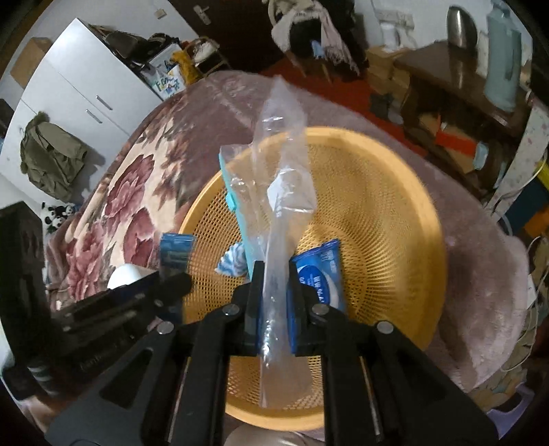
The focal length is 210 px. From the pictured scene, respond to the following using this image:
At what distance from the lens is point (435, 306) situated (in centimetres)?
8.5

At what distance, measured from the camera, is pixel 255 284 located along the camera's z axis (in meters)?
0.095

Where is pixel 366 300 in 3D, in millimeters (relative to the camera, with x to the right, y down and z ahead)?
(99, 85, 193)

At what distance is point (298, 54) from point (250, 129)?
1124mm

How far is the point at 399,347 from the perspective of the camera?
5.2cm

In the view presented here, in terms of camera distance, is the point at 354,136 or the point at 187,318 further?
the point at 187,318

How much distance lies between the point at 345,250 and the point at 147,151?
0.897m

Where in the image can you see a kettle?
(461, 24)

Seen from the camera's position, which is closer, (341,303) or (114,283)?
(341,303)

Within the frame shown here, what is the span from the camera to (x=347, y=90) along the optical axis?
3.895 ft

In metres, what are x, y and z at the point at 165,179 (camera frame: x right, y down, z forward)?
(-0.302, -0.111, 0.547)

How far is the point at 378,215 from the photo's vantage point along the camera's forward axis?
0.178 metres

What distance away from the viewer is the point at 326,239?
0.248 meters

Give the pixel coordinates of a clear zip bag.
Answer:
(284, 191)

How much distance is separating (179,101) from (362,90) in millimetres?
1129

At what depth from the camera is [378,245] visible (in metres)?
0.187

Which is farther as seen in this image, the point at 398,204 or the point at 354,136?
the point at 354,136

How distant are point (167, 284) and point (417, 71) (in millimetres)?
864

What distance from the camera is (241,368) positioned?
0.612 ft
